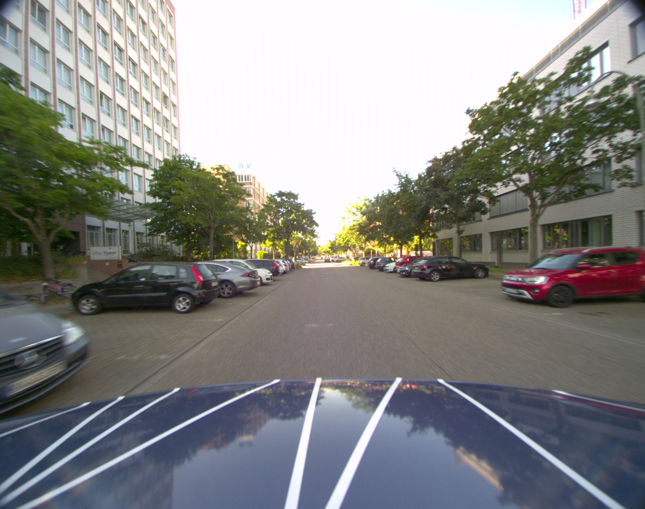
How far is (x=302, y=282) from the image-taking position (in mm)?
16040

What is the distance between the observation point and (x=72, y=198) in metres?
9.04

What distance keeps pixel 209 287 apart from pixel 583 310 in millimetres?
10622

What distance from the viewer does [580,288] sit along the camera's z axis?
21.0 ft

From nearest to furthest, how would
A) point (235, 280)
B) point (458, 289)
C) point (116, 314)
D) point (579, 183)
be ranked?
point (116, 314), point (235, 280), point (458, 289), point (579, 183)

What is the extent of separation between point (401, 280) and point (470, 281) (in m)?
3.80

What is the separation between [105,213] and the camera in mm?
9091

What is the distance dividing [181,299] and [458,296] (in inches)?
381

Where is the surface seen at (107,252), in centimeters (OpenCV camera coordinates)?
(-1578, -17, 1712)

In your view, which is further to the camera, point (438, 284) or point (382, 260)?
point (382, 260)

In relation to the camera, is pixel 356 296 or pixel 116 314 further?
pixel 356 296

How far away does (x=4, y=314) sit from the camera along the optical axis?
2.81 meters

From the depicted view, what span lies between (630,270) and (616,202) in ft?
41.4

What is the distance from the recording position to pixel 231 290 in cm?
903

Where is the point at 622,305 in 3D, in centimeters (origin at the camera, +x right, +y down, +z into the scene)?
(859, 147, 686)

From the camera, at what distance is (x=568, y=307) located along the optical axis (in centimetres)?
641

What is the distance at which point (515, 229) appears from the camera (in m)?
22.0

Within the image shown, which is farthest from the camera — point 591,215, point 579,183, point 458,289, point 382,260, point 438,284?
point 382,260

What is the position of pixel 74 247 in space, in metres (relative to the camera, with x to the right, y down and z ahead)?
(-21.86, -0.57, 20.53)

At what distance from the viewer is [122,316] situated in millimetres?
6888

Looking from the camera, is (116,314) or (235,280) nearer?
(116,314)

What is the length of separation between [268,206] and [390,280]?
2464cm

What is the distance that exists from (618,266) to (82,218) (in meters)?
19.5
